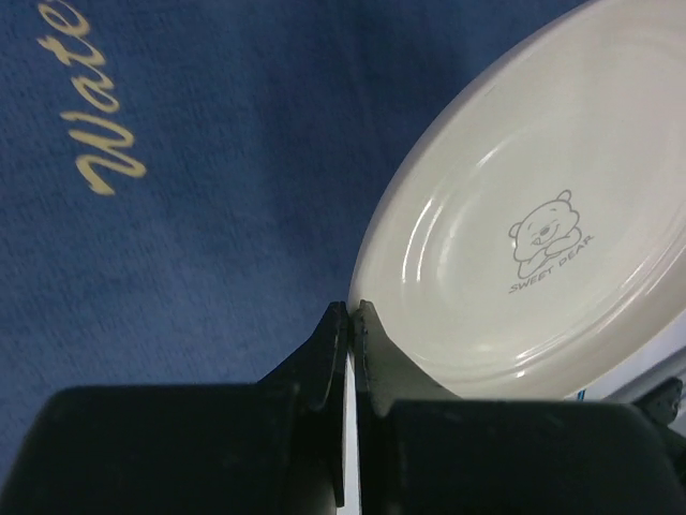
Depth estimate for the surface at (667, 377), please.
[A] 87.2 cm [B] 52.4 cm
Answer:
B
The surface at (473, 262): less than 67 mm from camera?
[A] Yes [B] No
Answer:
B
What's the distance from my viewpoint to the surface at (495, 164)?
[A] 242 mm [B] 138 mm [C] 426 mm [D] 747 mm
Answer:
B
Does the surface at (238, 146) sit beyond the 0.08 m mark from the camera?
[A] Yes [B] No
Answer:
A
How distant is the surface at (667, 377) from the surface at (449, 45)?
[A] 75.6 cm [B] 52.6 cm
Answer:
B
